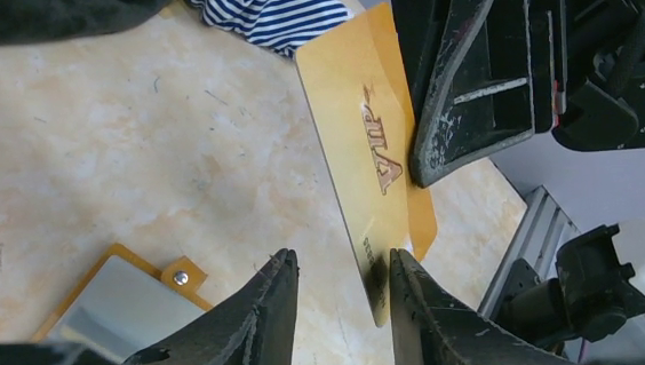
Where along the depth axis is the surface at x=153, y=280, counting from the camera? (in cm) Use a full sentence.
The surface at x=153, y=280 appears at a camera distance of 32.0 cm.
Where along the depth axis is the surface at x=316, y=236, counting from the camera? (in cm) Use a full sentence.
The surface at x=316, y=236 appears at a camera distance of 44.2 cm.
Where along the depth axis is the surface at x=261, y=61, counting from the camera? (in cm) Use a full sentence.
The surface at x=261, y=61 appears at a camera distance of 52.8 cm.
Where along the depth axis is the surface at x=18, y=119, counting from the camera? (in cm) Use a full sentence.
The surface at x=18, y=119 appears at a camera distance of 33.8 cm.
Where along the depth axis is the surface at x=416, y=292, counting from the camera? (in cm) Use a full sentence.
The surface at x=416, y=292 appears at a camera distance of 10.5 cm.
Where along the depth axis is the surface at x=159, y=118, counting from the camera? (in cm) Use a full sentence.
The surface at x=159, y=118 appears at a camera distance of 40.9 cm.
